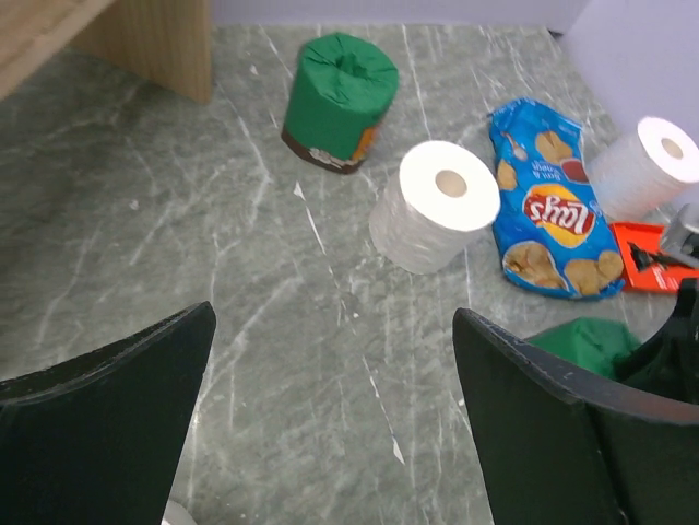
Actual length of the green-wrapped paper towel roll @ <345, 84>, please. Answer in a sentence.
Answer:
The real-world length of the green-wrapped paper towel roll @ <345, 84> comes to approximately 5.8 inches.
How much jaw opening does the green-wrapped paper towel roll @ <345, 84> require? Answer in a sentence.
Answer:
The width of the green-wrapped paper towel roll @ <345, 84> is 4.0 inches.
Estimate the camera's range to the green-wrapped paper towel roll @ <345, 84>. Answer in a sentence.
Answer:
The estimated depth of the green-wrapped paper towel roll @ <345, 84> from the camera is 17.5 inches.
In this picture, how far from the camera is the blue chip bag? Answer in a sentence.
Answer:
The scene depth at the blue chip bag is 21.3 inches.
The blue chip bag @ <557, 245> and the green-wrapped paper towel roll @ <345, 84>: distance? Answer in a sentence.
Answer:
The estimated distance from the green-wrapped paper towel roll @ <345, 84> to the blue chip bag @ <557, 245> is 13.0 inches.
